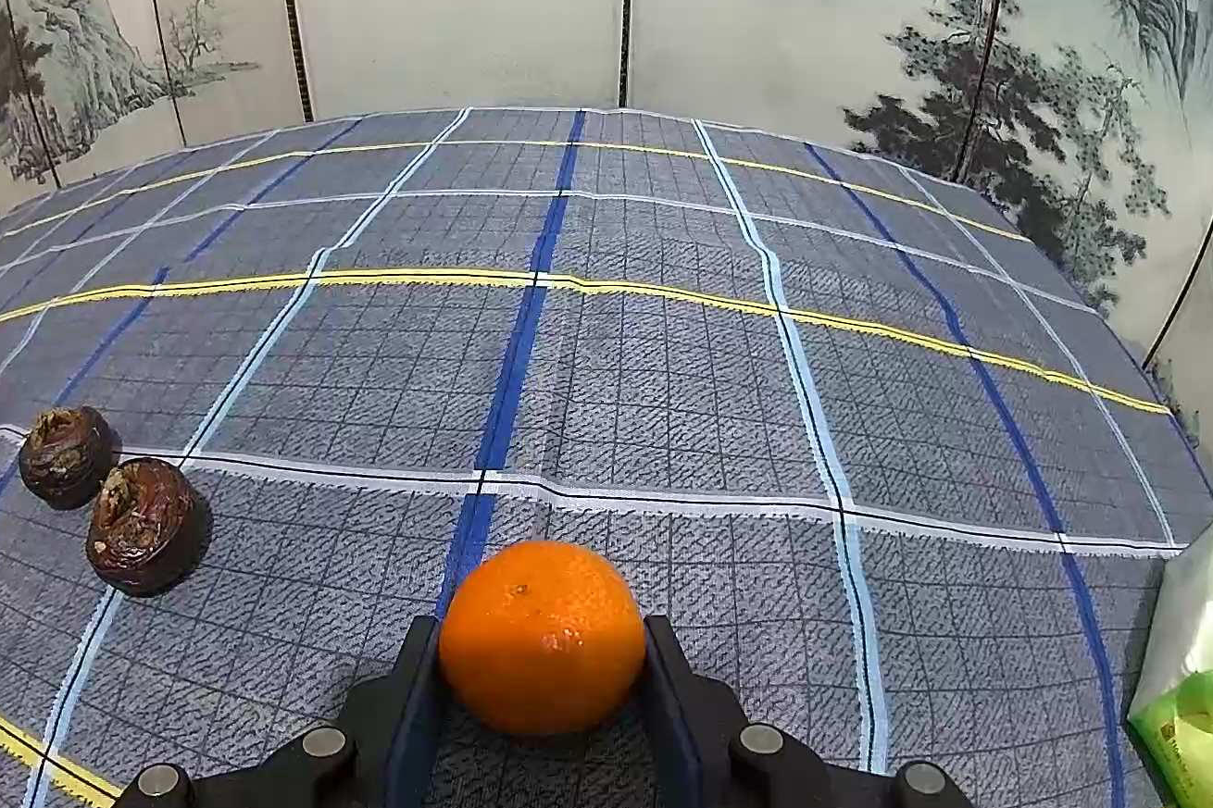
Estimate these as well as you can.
Is the mandarin at (542, 629) small enough across to fit a 90 millimetres opening? (Y/N)
Y.
